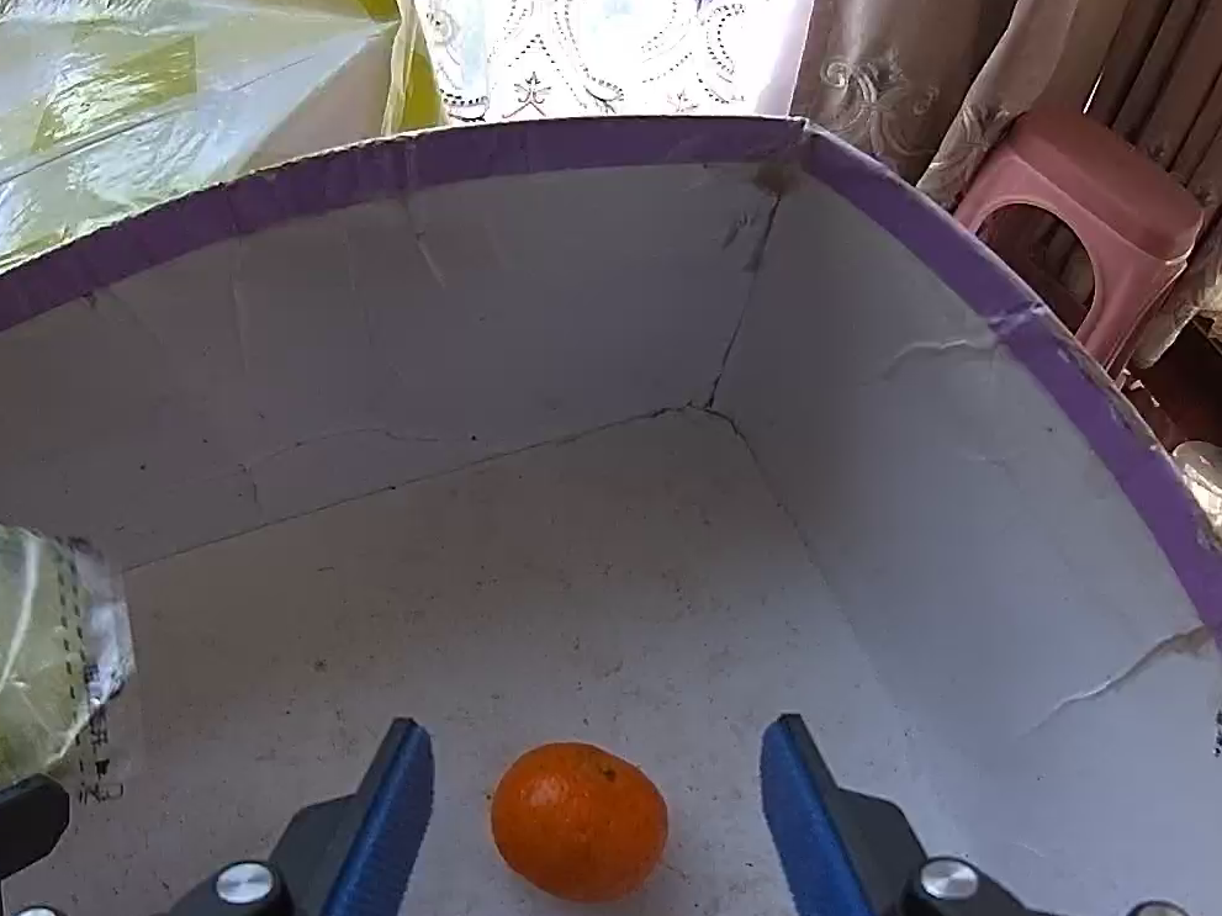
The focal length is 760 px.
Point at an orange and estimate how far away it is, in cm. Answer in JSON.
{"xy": [578, 820], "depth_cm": 15.2}
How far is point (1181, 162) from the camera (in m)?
0.843
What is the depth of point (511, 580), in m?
0.222
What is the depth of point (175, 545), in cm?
21.1
